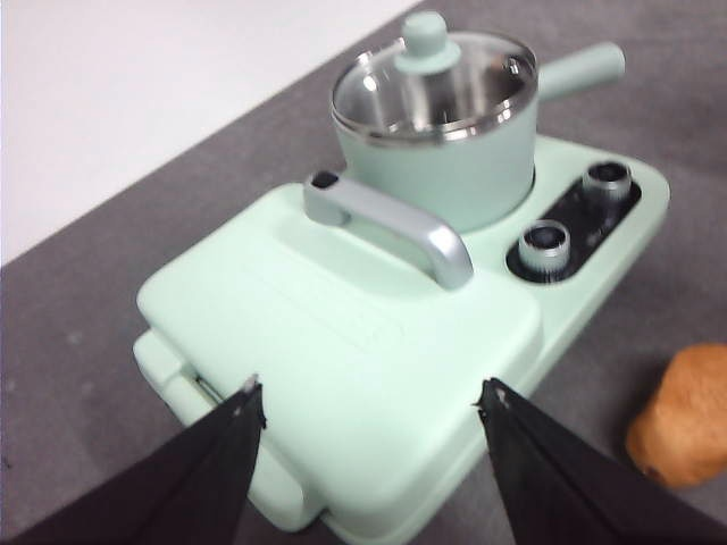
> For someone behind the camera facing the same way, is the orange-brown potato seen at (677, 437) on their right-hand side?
yes
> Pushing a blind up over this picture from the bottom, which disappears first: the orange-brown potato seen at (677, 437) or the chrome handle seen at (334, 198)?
the orange-brown potato
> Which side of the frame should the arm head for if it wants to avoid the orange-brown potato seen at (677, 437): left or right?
left
